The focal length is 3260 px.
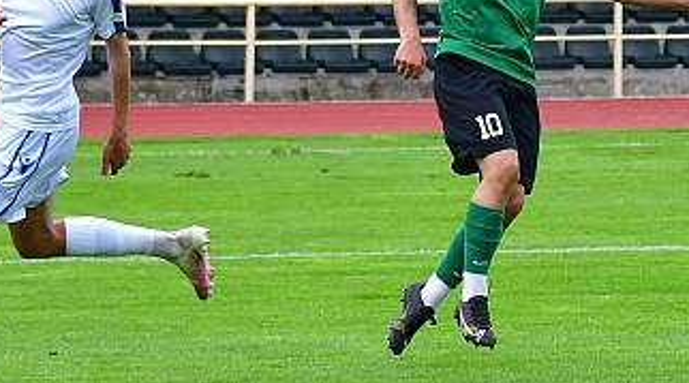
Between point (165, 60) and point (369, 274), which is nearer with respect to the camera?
point (369, 274)

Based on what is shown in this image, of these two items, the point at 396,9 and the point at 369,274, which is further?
the point at 369,274

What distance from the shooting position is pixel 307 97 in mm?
33682

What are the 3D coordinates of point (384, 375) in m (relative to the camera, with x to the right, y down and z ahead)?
(0.14, 0.67, 11.81)

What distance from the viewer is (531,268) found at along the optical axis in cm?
1606

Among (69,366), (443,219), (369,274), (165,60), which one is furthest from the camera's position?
(165,60)

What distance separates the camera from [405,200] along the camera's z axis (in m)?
21.0

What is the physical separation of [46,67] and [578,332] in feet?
8.58

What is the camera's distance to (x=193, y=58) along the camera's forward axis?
33.1 meters

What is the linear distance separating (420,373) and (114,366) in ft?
3.74

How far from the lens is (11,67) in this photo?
1189 centimetres

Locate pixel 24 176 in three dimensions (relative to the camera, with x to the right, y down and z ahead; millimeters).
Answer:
(-1150, -54, 11698)

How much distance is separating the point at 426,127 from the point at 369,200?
331 inches

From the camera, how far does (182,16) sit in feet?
111

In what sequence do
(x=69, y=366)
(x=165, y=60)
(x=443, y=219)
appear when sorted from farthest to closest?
(x=165, y=60) > (x=443, y=219) > (x=69, y=366)

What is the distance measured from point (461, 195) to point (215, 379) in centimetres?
985

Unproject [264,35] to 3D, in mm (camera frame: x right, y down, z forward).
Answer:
(-836, -1627, 33983)

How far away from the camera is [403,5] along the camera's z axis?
41.6 ft

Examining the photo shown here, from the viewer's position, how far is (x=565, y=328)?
13356 millimetres

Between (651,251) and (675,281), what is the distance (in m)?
1.64

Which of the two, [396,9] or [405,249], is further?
[405,249]

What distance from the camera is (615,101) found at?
3344 cm

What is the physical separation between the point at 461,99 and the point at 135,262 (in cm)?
415
